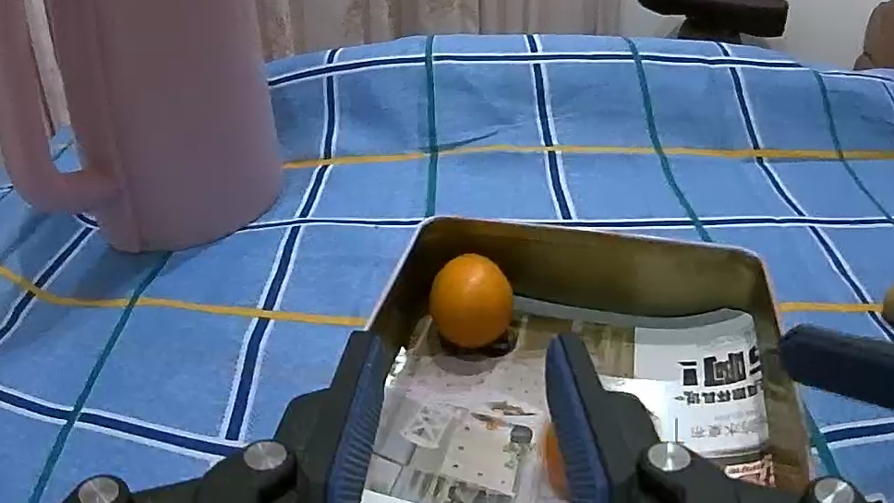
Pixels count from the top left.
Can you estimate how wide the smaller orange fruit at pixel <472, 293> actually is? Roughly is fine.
3 centimeters

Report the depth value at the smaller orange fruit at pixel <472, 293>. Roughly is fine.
23 centimeters

